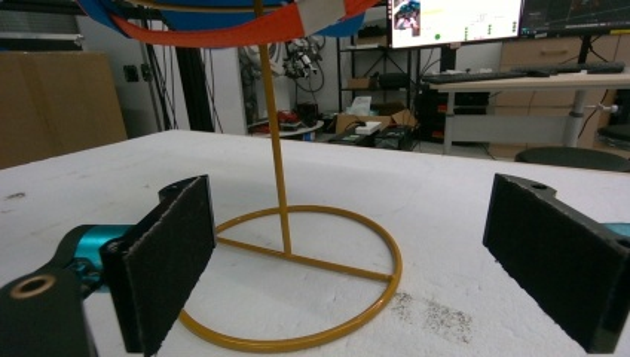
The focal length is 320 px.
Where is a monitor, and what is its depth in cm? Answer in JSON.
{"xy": [453, 18], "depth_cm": 141.2}
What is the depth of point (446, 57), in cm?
168.4
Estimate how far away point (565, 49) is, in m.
1.938
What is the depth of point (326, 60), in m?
3.240
